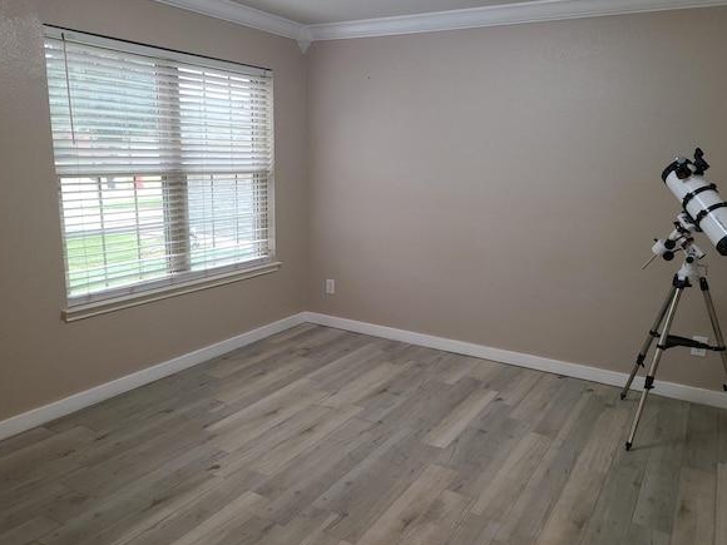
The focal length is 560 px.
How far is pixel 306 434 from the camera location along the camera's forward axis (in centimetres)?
292

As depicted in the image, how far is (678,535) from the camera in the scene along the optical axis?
218 cm

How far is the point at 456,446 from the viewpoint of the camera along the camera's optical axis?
2834mm

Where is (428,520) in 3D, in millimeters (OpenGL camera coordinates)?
(262, -1005, -2260)

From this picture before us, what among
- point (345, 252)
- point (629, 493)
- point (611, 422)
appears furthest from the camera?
point (345, 252)

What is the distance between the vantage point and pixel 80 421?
299cm

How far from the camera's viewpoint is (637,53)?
3221mm

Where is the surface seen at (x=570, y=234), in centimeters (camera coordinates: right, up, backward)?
(132, 24, -356)

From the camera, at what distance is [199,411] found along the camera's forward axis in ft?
10.3

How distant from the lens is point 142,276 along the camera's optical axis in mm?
3420

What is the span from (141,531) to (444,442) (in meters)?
1.46

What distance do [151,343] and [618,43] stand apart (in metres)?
3.32

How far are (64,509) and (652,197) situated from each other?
11.1 feet

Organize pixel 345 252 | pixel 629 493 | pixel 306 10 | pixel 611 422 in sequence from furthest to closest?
1. pixel 345 252
2. pixel 306 10
3. pixel 611 422
4. pixel 629 493

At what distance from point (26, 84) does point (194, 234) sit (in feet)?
4.33

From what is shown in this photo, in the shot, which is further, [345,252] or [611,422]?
[345,252]

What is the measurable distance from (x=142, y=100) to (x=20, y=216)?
0.97 meters

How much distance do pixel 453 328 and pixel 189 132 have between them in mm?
2258

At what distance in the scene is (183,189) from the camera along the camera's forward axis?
3.62 m

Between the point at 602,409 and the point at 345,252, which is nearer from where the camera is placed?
the point at 602,409

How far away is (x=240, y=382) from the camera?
353 centimetres

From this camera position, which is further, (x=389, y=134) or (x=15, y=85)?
(x=389, y=134)

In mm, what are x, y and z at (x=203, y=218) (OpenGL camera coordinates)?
(-1070, 360, -3781)
